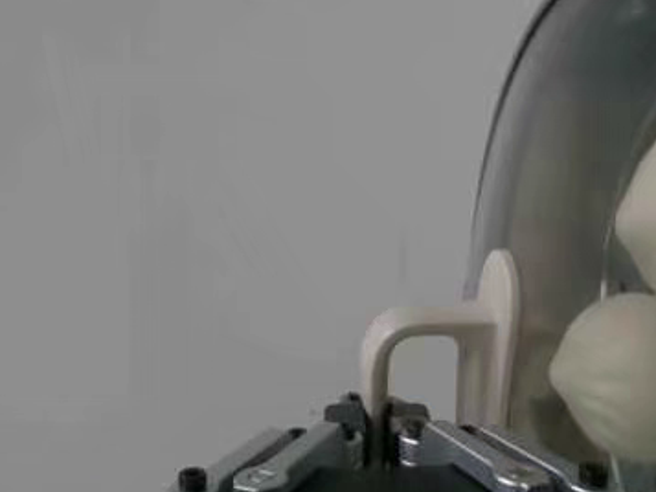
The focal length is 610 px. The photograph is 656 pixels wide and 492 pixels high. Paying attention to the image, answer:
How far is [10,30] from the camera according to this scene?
0.527m

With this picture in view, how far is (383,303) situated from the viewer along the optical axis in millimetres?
544

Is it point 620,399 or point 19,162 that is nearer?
point 620,399

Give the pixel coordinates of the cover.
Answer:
[557, 127]

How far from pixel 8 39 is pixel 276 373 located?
0.371 m

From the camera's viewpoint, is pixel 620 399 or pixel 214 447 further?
pixel 214 447

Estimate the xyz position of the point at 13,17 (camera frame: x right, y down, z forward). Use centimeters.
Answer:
(-27.0, -19.6, 52.6)

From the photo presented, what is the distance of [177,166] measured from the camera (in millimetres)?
536

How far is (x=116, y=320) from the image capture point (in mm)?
537

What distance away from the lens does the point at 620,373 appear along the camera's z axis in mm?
249

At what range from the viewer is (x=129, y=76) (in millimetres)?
530

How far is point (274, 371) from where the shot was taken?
54.0 cm

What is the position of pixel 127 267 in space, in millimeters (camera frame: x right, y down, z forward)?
(-177, 19, 537)

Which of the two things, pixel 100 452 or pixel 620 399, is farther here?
pixel 100 452

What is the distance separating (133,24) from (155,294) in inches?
9.20

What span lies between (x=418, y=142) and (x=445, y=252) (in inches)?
4.02

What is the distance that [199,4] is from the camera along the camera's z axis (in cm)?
52.6

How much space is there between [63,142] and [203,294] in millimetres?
179
